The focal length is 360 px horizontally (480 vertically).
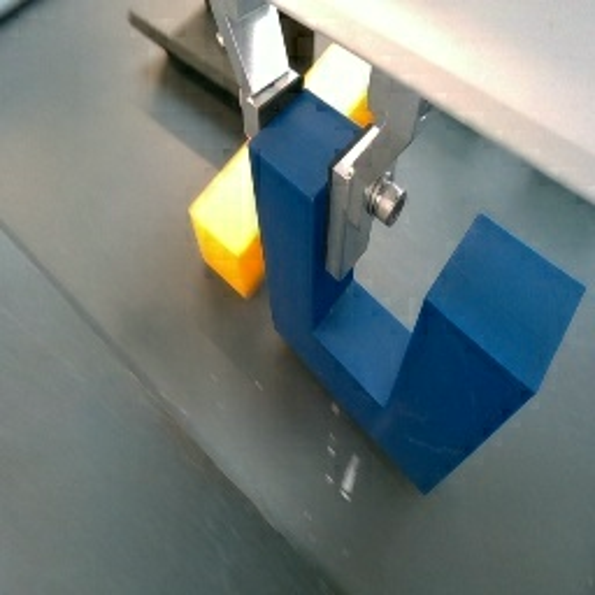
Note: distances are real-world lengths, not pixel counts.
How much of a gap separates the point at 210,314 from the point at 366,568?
0.438ft

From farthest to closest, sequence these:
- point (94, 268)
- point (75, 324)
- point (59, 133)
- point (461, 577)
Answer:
1. point (59, 133)
2. point (94, 268)
3. point (75, 324)
4. point (461, 577)

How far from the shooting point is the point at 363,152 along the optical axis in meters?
0.110

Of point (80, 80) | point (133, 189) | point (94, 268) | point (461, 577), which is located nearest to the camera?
point (461, 577)

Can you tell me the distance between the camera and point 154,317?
22.3 cm

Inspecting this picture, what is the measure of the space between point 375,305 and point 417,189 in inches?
4.57

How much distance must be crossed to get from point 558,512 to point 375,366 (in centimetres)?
11.4

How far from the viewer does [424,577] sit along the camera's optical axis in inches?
6.71

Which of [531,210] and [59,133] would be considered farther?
[59,133]

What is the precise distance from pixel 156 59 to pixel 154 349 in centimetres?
21.1

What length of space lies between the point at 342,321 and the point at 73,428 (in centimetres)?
12.6

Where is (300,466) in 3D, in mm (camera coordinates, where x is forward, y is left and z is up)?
(190, -5, -66)

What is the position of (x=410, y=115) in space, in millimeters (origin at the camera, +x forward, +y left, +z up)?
(96, -32, 37)

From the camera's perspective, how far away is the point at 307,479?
18.7cm

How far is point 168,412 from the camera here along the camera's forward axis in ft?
0.648

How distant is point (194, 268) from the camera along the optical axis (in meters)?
0.236

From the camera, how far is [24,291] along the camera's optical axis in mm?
206

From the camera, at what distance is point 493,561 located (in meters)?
0.172

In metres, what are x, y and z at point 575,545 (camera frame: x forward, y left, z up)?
(0.175, -0.138, -0.090)

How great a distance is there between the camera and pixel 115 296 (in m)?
0.229

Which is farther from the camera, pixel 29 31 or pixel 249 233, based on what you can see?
pixel 29 31

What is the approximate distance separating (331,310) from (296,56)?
0.202 m

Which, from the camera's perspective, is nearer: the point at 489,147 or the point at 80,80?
the point at 489,147
